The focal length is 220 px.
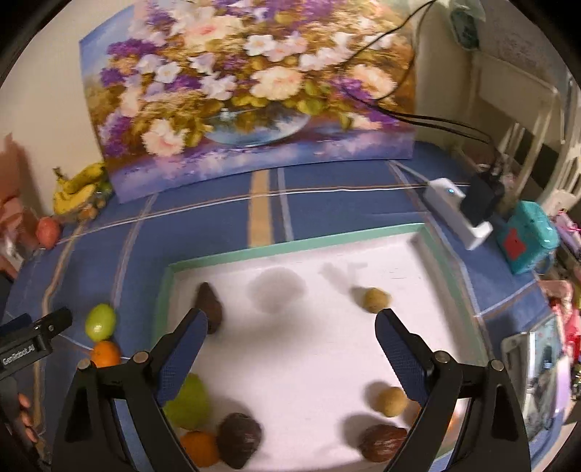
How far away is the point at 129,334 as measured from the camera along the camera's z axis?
0.20 meters

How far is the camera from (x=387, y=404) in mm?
128

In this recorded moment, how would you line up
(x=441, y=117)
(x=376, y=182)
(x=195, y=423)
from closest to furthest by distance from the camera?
(x=195, y=423)
(x=376, y=182)
(x=441, y=117)

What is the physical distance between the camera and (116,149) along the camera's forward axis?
284mm

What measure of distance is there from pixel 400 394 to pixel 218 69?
0.44 meters

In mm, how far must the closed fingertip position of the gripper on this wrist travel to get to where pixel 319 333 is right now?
75

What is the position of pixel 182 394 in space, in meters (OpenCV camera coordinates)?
(-0.084, 0.114, 0.133)

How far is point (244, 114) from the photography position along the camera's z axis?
29.0 centimetres

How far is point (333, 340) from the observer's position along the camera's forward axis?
18.3cm

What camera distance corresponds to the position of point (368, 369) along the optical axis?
163 millimetres

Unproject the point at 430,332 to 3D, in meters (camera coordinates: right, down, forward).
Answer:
(0.135, 0.080, 0.173)

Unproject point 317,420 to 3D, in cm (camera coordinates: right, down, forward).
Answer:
(2.3, 14.0, 14.2)

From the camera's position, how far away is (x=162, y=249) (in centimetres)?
26.5

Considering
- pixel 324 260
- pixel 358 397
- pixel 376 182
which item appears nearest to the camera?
pixel 358 397

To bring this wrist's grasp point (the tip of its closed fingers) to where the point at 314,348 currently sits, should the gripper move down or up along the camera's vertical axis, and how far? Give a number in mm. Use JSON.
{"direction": "down", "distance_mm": 50}

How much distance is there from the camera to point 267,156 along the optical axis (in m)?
0.34

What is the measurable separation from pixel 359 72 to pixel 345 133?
111mm

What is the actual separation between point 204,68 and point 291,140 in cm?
18.7

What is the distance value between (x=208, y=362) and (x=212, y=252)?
12.5 cm

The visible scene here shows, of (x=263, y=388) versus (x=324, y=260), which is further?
(x=324, y=260)

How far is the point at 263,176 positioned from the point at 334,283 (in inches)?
8.43

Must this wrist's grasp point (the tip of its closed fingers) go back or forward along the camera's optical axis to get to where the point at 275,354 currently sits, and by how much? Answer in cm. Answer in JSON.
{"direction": "forward", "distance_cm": 5.1}

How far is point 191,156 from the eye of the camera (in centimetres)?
32.3

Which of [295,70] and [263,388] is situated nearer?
[263,388]

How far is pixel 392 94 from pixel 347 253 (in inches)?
11.17

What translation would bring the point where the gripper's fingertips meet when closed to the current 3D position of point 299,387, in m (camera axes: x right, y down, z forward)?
(0.007, 0.079, 0.032)

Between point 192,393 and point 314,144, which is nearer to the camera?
point 192,393
